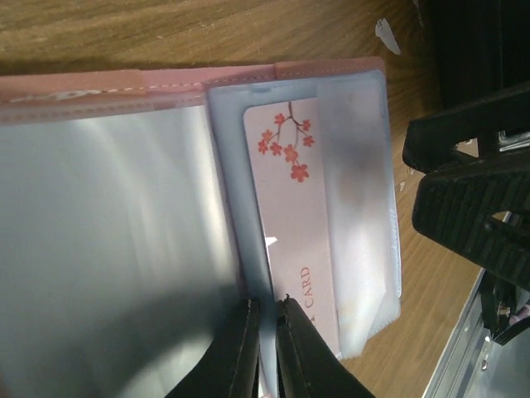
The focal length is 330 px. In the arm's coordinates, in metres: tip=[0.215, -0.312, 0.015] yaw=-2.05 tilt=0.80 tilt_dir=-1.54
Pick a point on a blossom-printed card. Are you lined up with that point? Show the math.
Blossom-printed card: pixel (282, 133)
Spot straight below the gripper: (266, 319)
Error right in the picture ≈ 0.003 m
Error up in the picture ≈ 0.053 m
Picture right, in the arm's axes = (cos(yaw), sin(yaw)) = (cos(-2.05), sin(-2.05)) = (-0.461, -0.887)
Picture up, in the arm's axes = (-sin(yaw), cos(yaw)) = (0.887, -0.461)
Move = error right × picture right + error up × picture up = 0.003 × (-0.461, -0.887) + 0.053 × (0.887, -0.461) = (0.046, -0.027) m
Target = tip + move = (0.215, -0.312) + (0.046, -0.027) = (0.261, -0.339) m
Length of the move = √(0.046² + (-0.027)²) = 0.053 m
Lined up (within 0.02 m)? 0.053 ≥ 0.02, so no
